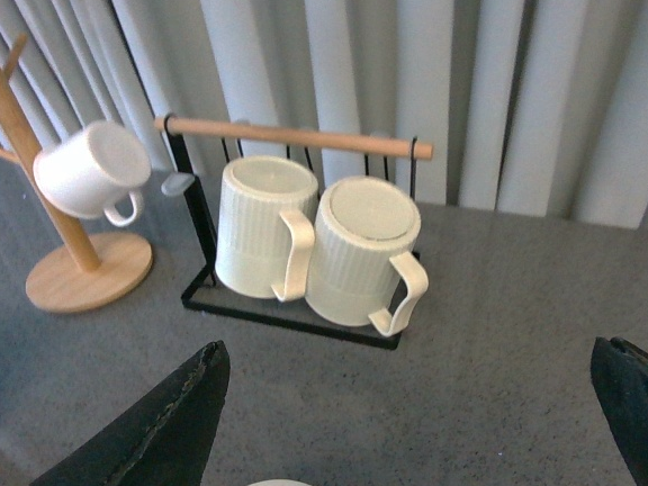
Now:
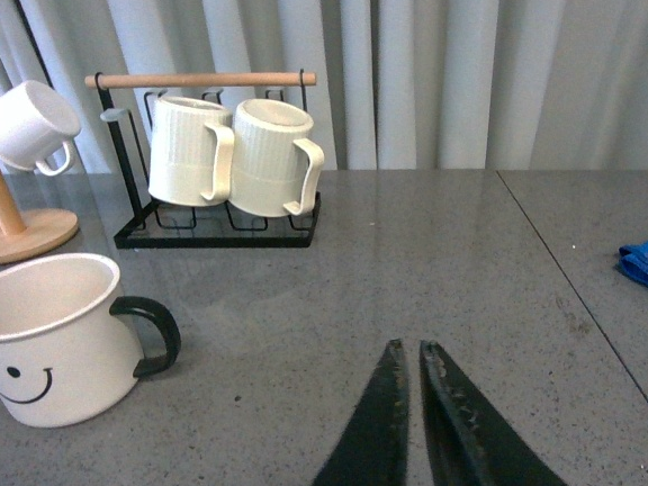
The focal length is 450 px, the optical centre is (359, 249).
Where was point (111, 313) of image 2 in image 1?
out of view
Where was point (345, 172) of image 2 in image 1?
[455, 211]
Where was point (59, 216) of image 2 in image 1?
[134, 248]
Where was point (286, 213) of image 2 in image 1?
[371, 324]
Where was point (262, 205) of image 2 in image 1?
[343, 314]
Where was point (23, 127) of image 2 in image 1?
[84, 178]
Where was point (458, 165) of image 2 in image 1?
[603, 220]
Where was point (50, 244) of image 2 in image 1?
[120, 292]
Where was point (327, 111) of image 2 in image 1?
[443, 138]
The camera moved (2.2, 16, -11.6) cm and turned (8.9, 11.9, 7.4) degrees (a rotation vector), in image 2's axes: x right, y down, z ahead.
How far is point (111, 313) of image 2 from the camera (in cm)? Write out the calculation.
Match in image 1: out of view, so can't triangulate
Estimated depth ≈ 29.0 cm
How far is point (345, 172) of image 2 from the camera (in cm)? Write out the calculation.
Match in image 1: (455, 211)
Lens distortion: small
Corrected for the turn = (455, 211) rotated by (-8.9, -11.9, -7.4) degrees = (359, 275)
Shift in y = 275 - 172 = 103 px
Pixels from centre = 275 - 249 = 26 px
Depth = (focal length × move down - pixels from centre × move ahead) / shift = (450 × 16 - 26 × (-11.6)) / 103 = (7200 - (-301.6)) / 103 = 7501.6 / 103 = 72.8 cm
